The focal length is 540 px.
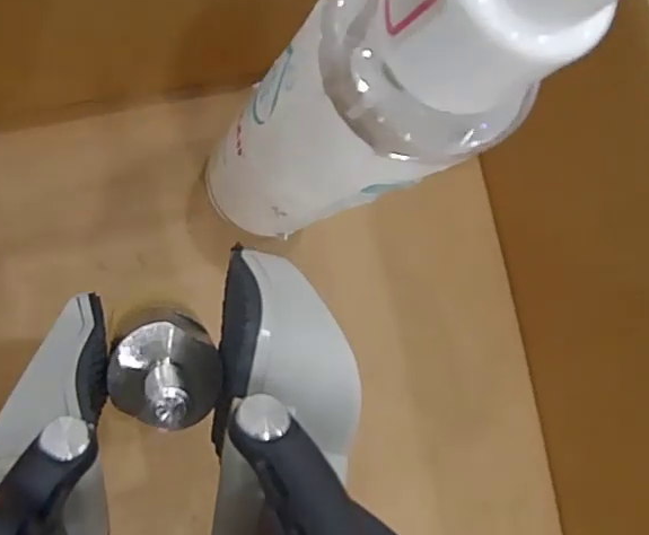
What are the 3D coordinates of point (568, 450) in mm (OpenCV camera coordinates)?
(86, 66, 212)

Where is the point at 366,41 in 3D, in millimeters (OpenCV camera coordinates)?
(6, -36, 91)

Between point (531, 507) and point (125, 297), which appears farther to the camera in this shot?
point (531, 507)

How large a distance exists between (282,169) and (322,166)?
0.014m

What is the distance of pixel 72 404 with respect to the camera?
87 millimetres

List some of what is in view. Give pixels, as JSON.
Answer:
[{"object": "white-capped clear bottle", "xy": [415, 49]}]

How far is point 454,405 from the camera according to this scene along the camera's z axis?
20.6 cm

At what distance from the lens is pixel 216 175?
0.533ft

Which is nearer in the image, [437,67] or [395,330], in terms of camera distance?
[437,67]

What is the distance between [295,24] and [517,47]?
0.318ft

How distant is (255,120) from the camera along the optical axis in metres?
0.129

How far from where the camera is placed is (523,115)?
0.330 feet

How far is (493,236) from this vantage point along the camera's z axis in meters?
0.218

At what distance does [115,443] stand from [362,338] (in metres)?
0.091

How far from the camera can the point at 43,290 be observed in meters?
0.152

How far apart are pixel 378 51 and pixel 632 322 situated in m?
0.137

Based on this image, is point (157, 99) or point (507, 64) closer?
point (507, 64)

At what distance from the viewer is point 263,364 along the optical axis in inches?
3.96
